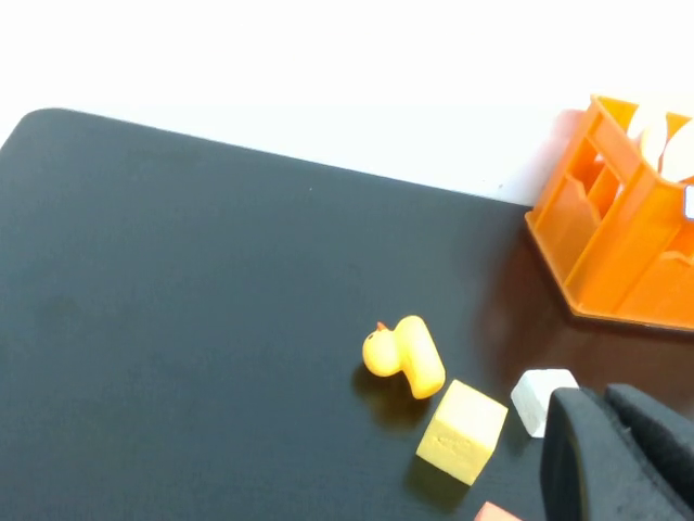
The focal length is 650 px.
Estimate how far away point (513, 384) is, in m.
0.462
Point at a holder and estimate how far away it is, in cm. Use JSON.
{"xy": [618, 250], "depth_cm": 49.7}
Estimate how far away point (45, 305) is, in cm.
40.6
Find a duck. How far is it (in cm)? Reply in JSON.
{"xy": [403, 354], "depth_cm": 41.2}
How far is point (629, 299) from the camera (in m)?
0.532
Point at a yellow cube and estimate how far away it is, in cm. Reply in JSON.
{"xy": [464, 429], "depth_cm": 36.9}
